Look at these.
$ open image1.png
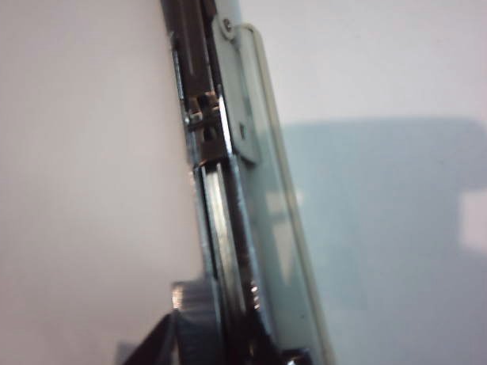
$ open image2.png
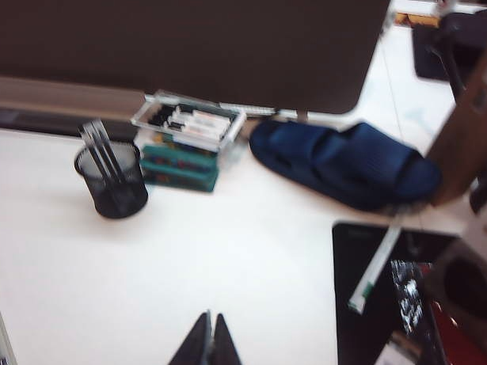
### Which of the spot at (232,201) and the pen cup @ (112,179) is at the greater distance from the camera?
the spot at (232,201)

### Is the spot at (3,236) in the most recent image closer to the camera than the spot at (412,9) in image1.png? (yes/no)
no

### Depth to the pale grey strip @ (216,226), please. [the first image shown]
10.9 centimeters

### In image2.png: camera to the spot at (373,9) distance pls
56.2 centimeters

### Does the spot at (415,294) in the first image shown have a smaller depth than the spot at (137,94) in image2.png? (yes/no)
yes

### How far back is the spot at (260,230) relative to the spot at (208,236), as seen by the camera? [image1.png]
2.3 centimeters

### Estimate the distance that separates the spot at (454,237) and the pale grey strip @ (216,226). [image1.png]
7.5 centimeters

